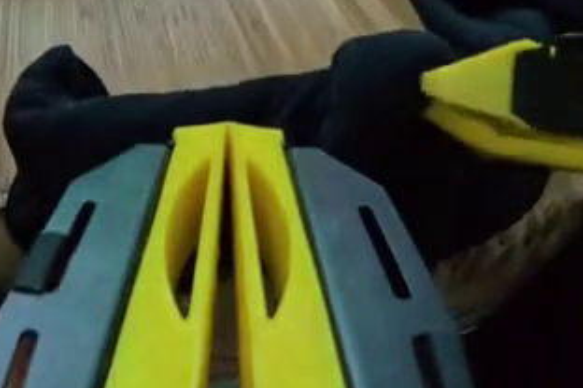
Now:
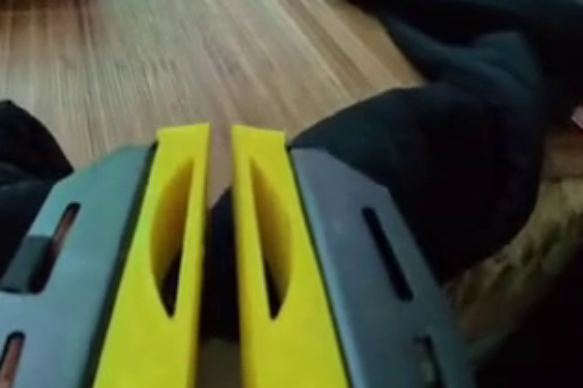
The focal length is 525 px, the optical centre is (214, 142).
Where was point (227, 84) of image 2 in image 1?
[249, 41]
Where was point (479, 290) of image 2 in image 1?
[479, 268]
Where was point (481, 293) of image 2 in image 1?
[481, 272]
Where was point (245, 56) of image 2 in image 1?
[267, 11]
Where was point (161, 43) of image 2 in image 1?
out of view
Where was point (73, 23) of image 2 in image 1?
out of view
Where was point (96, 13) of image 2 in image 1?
out of view
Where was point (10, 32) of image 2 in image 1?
out of view
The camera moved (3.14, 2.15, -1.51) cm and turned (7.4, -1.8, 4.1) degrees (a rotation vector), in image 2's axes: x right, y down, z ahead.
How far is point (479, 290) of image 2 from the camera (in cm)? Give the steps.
Match in image 1: (479, 268)
Lens distortion: too large to triangulate
Depth ≈ 46.3 cm
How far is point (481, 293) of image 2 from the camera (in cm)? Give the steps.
Match in image 1: (481, 272)
Lens distortion: too large to triangulate
Depth ≈ 46.8 cm
